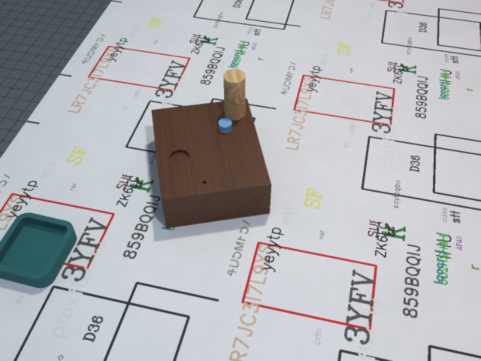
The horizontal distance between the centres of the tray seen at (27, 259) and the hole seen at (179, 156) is 7.8 inches.
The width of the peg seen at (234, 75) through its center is 1.1 inches.
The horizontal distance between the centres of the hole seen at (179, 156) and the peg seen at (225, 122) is 2.9 inches.
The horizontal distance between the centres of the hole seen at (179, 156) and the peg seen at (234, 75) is 4.1 inches.
